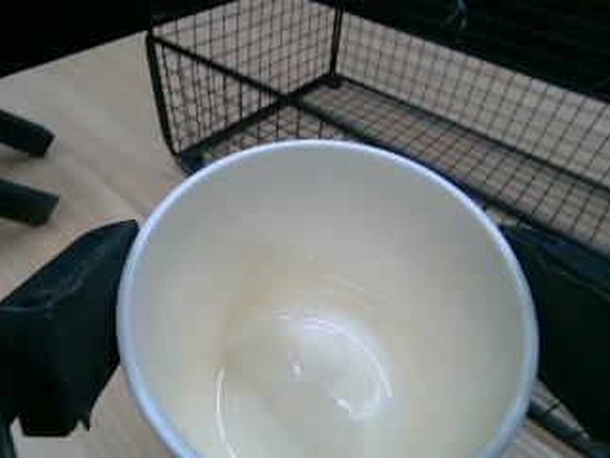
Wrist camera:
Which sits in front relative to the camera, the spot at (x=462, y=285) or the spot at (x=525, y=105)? spot at (x=462, y=285)
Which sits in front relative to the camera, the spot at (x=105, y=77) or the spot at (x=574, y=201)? spot at (x=574, y=201)
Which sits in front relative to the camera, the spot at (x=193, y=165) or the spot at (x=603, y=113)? spot at (x=193, y=165)
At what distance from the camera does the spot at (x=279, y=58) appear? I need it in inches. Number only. 17.6
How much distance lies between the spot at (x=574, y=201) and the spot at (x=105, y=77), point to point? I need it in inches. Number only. 16.7
